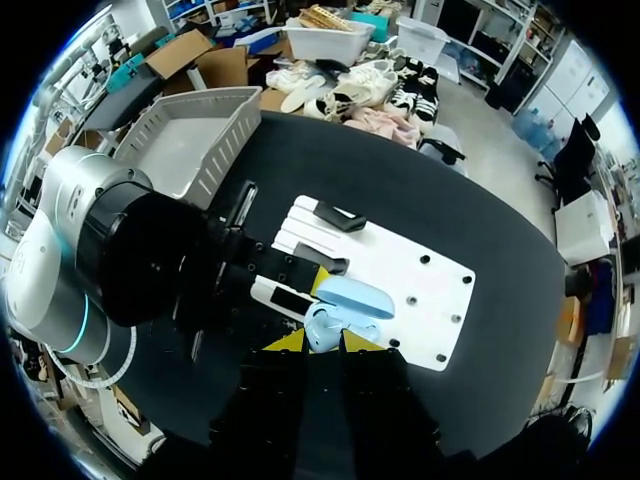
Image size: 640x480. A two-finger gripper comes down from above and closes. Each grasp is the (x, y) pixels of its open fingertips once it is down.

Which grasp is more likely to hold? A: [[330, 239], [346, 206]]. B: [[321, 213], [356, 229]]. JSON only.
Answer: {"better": "A", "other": "too_narrow"}

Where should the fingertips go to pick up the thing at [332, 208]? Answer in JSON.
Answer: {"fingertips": [[332, 235], [344, 209]]}

